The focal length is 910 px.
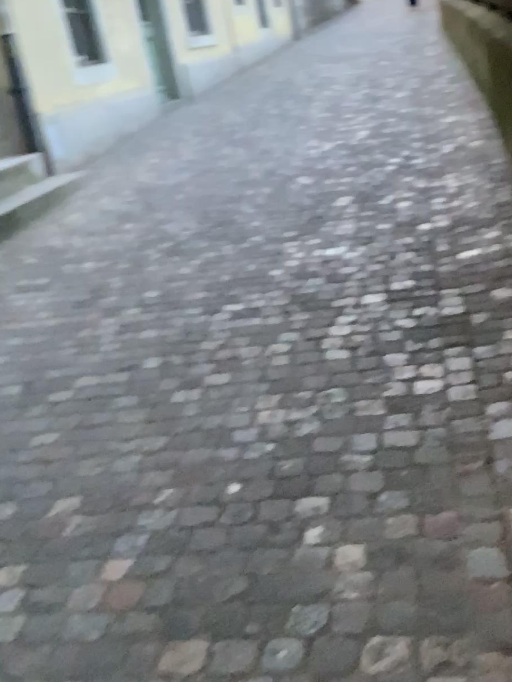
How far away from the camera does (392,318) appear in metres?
3.45

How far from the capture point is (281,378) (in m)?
3.16

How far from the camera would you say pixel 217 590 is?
7.13 ft

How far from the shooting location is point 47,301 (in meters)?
4.39

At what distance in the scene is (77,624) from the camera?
216cm

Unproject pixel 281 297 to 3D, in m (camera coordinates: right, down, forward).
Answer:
(0.11, -0.19, 3.87)

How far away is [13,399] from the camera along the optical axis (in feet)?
11.1

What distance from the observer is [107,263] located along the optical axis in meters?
4.81

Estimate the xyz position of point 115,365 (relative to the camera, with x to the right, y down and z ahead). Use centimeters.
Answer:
(-54, 9, 352)

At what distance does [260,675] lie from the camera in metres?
1.90

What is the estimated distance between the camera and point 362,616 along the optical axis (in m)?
2.00

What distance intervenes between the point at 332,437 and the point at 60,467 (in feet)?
2.75

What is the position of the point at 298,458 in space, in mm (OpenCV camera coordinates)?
(124, 340, 2660)

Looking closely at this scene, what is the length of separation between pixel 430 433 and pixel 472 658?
0.90m

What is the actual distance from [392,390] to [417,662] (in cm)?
119
